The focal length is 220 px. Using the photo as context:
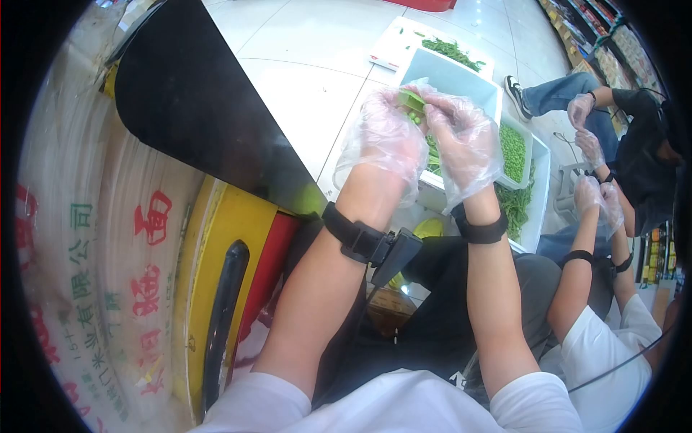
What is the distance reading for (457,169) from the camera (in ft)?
0.682

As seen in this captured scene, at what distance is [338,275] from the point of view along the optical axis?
0.216 meters

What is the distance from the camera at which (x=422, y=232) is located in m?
0.735

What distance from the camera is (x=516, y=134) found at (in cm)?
69.7

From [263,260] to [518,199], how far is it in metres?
0.903

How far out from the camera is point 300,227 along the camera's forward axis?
30.4cm

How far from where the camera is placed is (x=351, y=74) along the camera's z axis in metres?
0.840

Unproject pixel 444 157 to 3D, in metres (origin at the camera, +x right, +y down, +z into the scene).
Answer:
(0.098, -0.065, 0.217)

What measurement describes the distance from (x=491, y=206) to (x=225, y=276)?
26.6 centimetres

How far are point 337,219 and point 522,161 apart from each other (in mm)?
852

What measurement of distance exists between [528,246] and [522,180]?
256 mm

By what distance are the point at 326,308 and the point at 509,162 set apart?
0.823 m

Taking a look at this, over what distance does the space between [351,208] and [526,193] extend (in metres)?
0.885

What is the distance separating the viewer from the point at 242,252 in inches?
6.24

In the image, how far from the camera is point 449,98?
0.199 meters

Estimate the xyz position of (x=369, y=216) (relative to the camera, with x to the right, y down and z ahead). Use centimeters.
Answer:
(1.5, -0.2, 21.1)

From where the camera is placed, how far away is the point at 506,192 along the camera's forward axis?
2.334 ft

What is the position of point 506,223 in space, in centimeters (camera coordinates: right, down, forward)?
(18.2, 0.7, 21.8)
